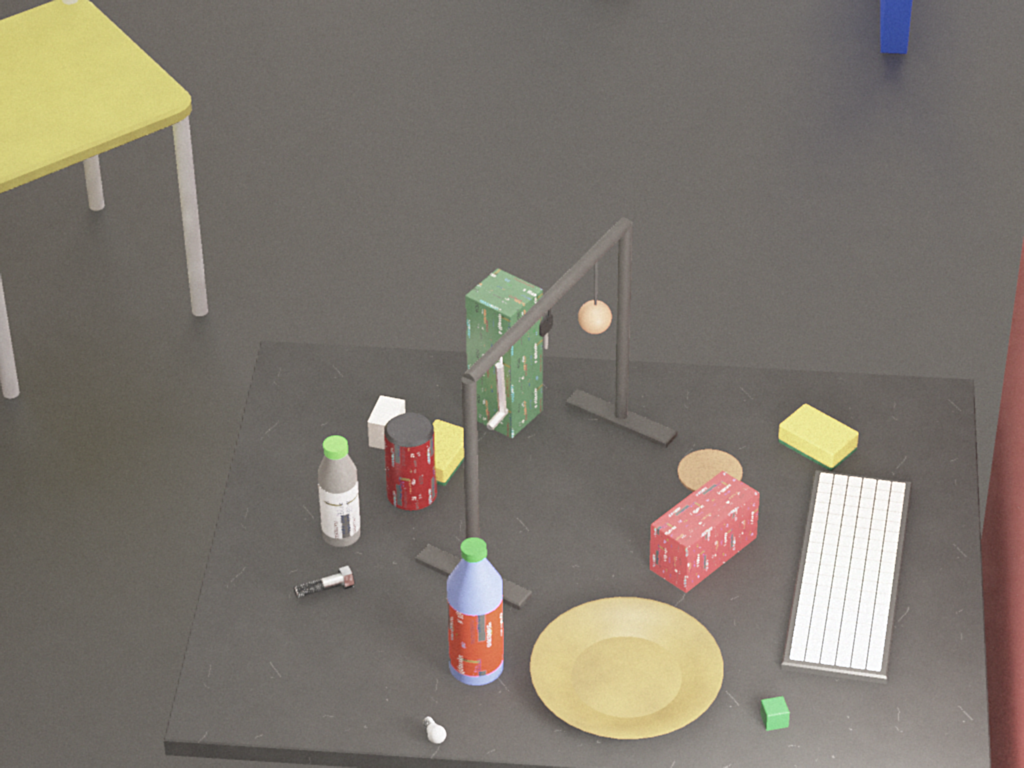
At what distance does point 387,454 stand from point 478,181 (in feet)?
5.804

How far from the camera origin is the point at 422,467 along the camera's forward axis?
372.3 cm

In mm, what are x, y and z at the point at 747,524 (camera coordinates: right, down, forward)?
(304, 181, 3695)

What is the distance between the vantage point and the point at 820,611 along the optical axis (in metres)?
3.607

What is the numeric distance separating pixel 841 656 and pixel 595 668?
0.305 m

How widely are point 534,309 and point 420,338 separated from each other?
5.112 feet

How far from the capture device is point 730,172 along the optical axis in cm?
544.1

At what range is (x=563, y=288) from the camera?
3.571 metres

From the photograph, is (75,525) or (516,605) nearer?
(516,605)

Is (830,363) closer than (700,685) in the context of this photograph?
No

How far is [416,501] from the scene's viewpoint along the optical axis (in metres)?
3.758

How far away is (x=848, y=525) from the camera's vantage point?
3.724 m

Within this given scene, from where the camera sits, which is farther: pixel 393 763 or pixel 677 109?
pixel 677 109

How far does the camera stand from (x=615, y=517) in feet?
12.342

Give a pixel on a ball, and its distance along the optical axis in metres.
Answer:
(594,317), 3.683 metres

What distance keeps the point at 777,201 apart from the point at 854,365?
48.1cm

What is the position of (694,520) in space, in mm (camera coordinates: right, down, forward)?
(232, 173, 3640)

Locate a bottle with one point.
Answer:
(475, 617)

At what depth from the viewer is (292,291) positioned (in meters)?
5.183
